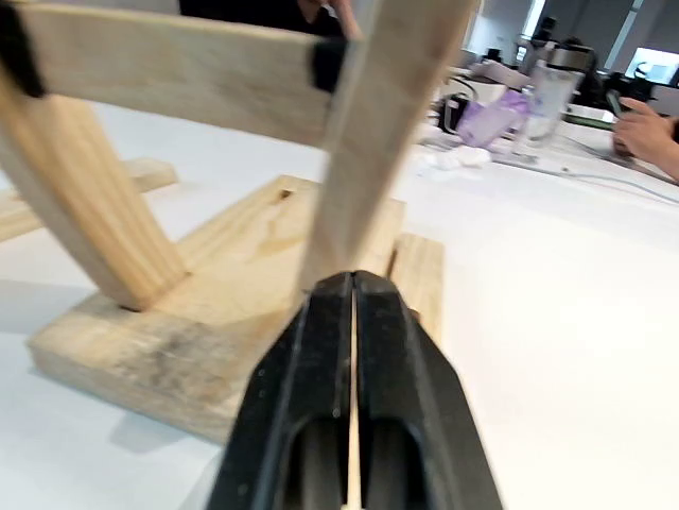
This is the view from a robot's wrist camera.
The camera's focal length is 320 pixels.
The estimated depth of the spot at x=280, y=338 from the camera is 6.7 centimetres.
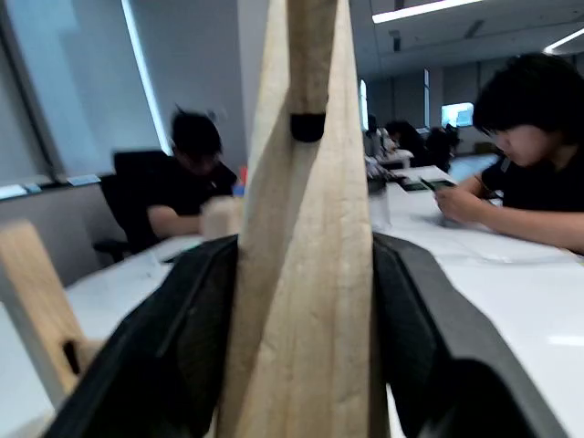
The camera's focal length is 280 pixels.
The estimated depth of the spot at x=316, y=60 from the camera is 7.4 centimetres.
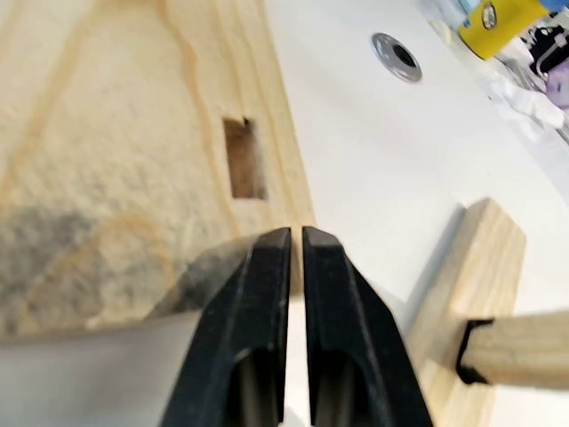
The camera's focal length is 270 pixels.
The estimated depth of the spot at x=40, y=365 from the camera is 7.4 centimetres.
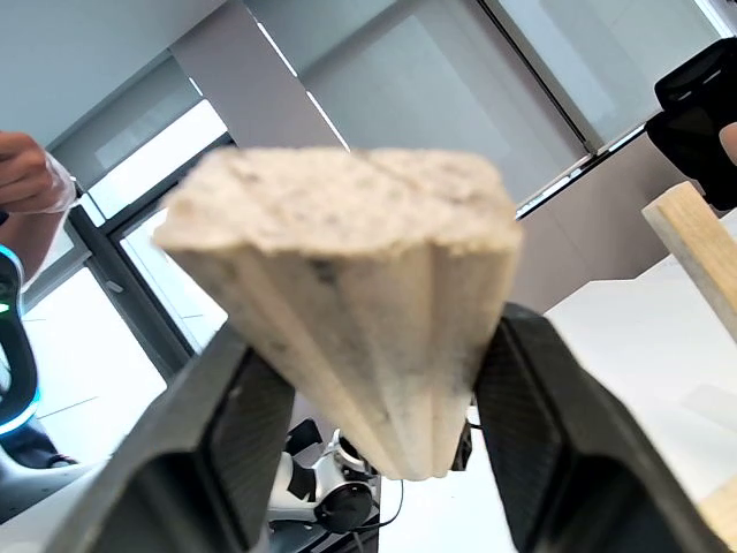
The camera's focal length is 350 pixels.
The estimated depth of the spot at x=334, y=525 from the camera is 45.1 centimetres.
